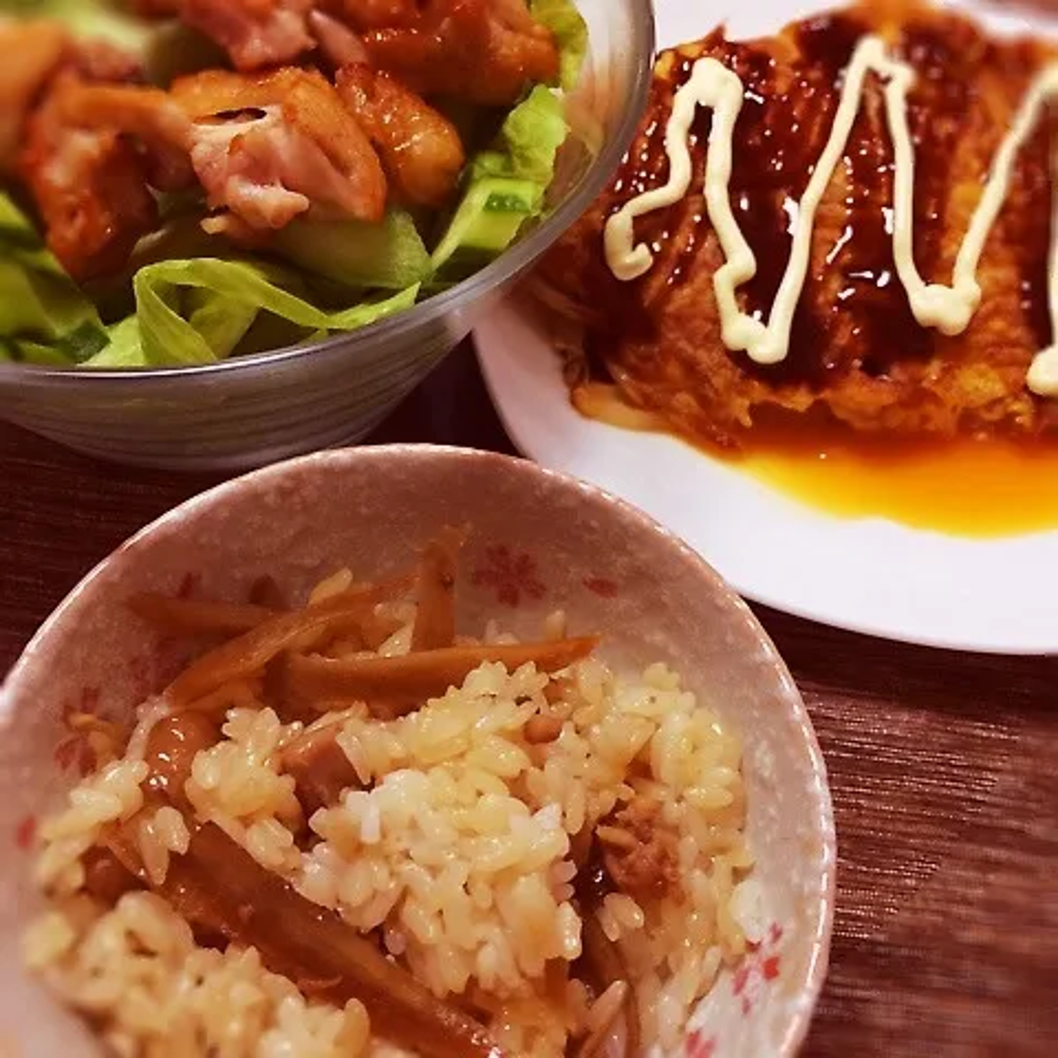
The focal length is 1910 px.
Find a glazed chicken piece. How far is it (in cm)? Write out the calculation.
Location: (91, 162)
Endpoints: (89, 47), (91, 278)
Apparent size = sqrt((91 - 89)^2 + (278 - 47)^2) = 231 px
Actual size: about 4.1 cm
Depth = focal length * actual size / apparent size = 1910 * 4.1 / 231 = 33.9 cm
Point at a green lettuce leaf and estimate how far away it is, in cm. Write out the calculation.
Location: (221, 311)
Endpoints: (111, 329), (415, 289)
Apparent size = sqrt((415 - 111)^2 + (329 - 289)^2) = 307 px
Actual size: about 5.4 cm
Depth = focal length * actual size / apparent size = 1910 * 5.4 / 307 = 33.6 cm
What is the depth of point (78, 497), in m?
0.375
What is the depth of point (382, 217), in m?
0.344
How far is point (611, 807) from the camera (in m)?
0.302
